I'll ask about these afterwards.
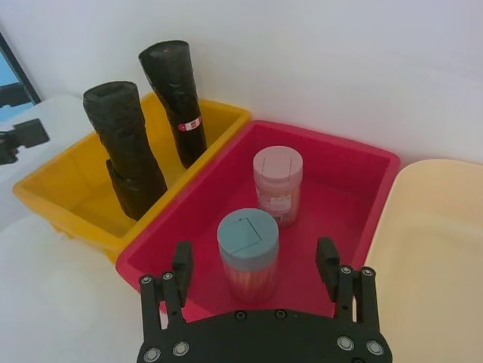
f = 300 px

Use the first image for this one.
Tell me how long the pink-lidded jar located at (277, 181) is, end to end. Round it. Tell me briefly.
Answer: 0.08m, roughly.
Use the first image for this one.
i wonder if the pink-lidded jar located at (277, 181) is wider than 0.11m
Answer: No
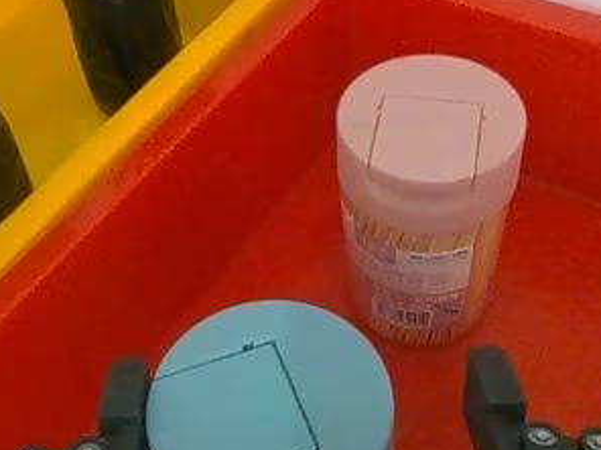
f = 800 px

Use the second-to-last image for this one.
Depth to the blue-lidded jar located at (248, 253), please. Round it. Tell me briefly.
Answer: About 0.22m from the camera.
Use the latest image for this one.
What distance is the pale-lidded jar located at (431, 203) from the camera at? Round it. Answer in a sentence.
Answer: The camera is 0.20m from the pale-lidded jar located at (431, 203).
